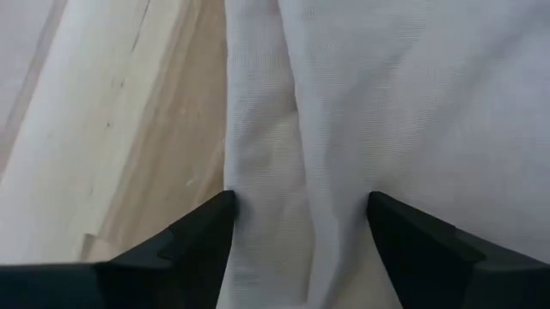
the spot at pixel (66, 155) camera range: 4.6 in
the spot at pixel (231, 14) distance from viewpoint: 4.5 in
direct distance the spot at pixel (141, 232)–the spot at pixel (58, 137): 2.1 in
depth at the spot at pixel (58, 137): 4.6 in
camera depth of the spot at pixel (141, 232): 4.5 in
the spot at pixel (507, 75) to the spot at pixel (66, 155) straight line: 7.2 in
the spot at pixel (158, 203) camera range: 4.5 in
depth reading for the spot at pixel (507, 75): 4.2 in
